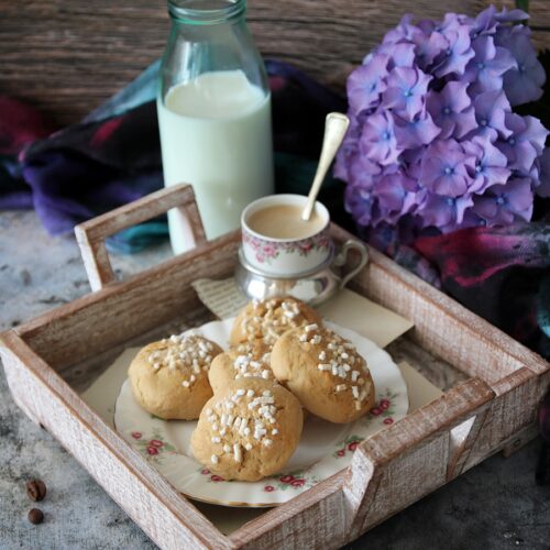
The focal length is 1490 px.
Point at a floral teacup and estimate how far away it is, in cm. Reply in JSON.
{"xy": [285, 248], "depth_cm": 101.9}
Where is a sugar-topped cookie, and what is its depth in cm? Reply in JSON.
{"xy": [248, 430], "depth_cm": 87.7}
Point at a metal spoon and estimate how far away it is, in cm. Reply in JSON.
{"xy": [327, 155], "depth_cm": 104.5}
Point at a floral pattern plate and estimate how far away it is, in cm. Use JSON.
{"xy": [299, 466], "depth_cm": 90.6}
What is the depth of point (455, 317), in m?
0.980
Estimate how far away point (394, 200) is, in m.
1.061
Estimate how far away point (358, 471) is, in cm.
82.1
